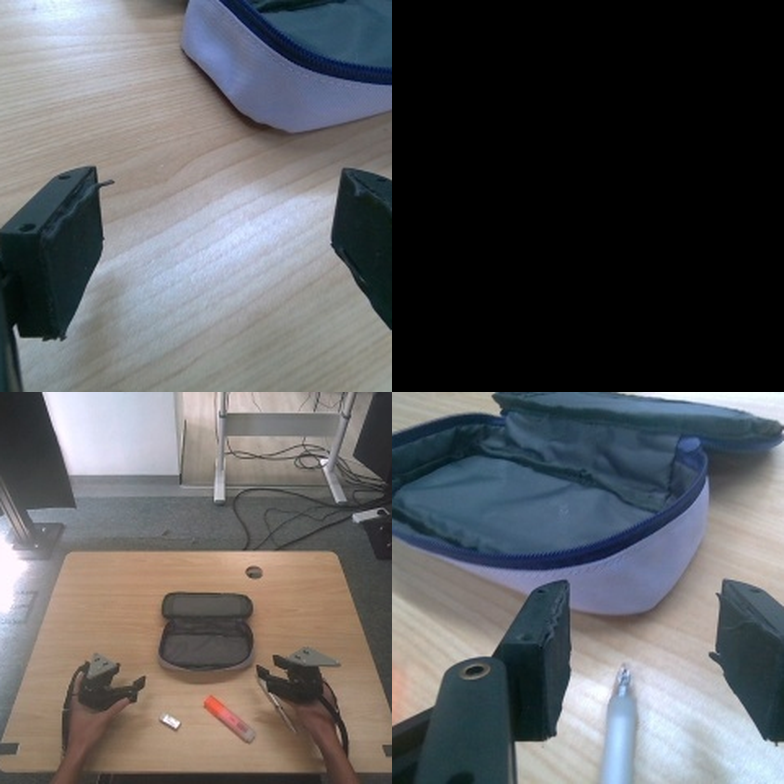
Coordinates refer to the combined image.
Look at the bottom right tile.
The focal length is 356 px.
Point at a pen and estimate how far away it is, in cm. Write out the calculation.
Pixel: (619, 735)
Endpoints: (607, 724), (636, 726)
Apparent span = √((636 − 607)² + (726 − 724)²) = 29 px
Real span ≈ 1.1 cm
Distance = focal length × real span ÷ apparent span = 356 × 1.1 ÷ 29 = 13.5 cm
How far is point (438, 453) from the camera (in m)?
0.269
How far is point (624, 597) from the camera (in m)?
0.152
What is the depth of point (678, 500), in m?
0.154
